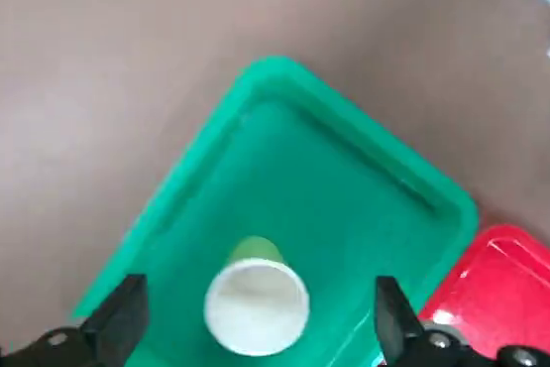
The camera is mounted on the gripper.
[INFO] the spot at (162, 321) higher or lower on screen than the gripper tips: lower
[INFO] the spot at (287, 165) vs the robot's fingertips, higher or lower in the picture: higher
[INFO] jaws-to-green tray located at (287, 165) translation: 0.8cm to the right / 1.6cm up / 21.2cm forward
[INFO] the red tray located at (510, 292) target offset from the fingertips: 24.0cm to the right / 12.0cm down / 23.1cm forward
